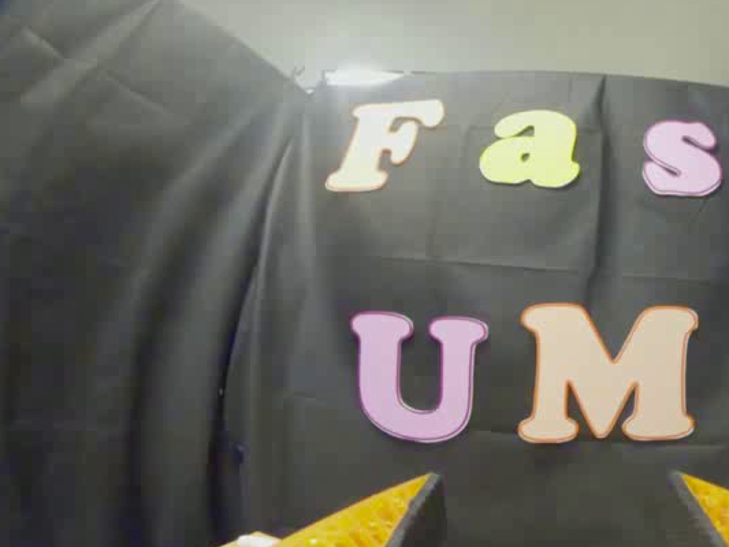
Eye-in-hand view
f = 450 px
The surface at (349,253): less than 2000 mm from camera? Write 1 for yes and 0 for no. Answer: 1
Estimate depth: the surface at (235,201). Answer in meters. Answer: roughly 1.209 m
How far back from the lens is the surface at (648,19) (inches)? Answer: roughly 60.3 in
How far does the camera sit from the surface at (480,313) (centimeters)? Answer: roughly 92.8 cm
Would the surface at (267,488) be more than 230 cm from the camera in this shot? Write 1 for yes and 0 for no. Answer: 0
